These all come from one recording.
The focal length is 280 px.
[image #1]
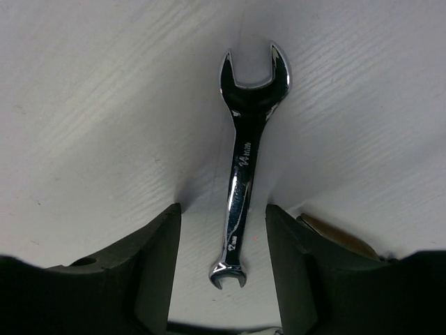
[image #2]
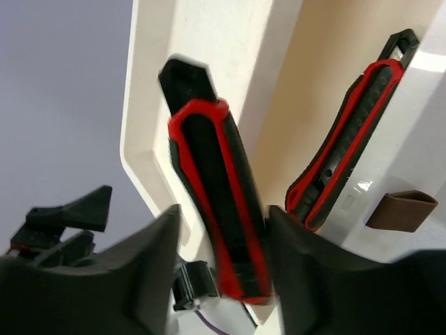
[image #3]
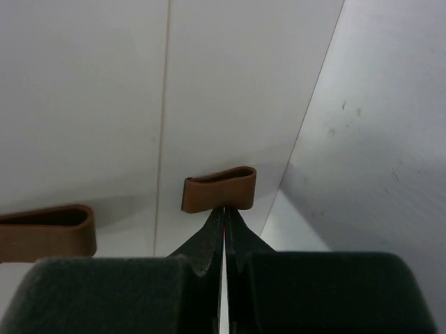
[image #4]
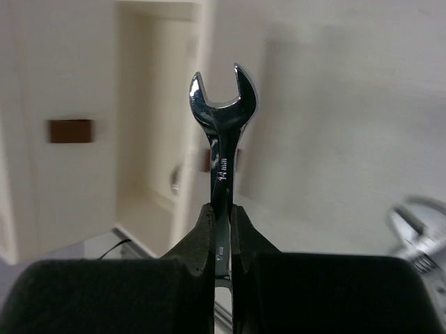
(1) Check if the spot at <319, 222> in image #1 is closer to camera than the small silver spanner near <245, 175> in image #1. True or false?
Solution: false
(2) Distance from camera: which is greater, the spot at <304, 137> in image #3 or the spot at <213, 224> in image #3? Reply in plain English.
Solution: Of the two, the spot at <304, 137> in image #3 and the spot at <213, 224> in image #3, the farther is the spot at <304, 137> in image #3.
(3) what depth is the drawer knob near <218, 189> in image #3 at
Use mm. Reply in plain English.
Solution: From the lens, the drawer knob near <218, 189> in image #3 is about 134 mm away.
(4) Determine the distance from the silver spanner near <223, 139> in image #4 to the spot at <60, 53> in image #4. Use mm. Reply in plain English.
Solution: The vector from the silver spanner near <223, 139> in image #4 to the spot at <60, 53> in image #4 has a length of 184 mm.
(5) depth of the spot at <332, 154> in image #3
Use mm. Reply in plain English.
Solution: From the look of it, the spot at <332, 154> in image #3 is 130 mm from the camera.
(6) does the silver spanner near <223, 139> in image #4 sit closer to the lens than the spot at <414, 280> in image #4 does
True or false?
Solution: false
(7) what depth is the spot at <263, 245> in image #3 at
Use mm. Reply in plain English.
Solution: From where the picture was taken, the spot at <263, 245> in image #3 is about 90 mm away.
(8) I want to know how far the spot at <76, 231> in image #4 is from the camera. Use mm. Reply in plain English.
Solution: Seen from the camera, the spot at <76, 231> in image #4 lies at a depth of 287 mm.
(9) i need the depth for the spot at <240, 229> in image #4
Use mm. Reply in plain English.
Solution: The distance between the lens and the spot at <240, 229> in image #4 is 104 mm.
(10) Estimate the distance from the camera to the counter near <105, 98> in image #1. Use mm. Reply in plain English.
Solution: Looking through the camera, the counter near <105, 98> in image #1 is about 126 mm away.
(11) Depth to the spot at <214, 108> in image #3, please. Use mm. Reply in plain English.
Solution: The spot at <214, 108> in image #3 sits 115 mm from the camera.
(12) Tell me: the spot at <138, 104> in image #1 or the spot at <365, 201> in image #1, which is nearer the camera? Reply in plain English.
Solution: Between the spot at <138, 104> in image #1 and the spot at <365, 201> in image #1, the one that comes first in depth is the spot at <138, 104> in image #1.
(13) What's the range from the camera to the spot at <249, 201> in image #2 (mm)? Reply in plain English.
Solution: The z-distance from the camera to the spot at <249, 201> in image #2 is 124 mm.
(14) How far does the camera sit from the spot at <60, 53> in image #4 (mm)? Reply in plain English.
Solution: The spot at <60, 53> in image #4 is at a depth of 222 mm.
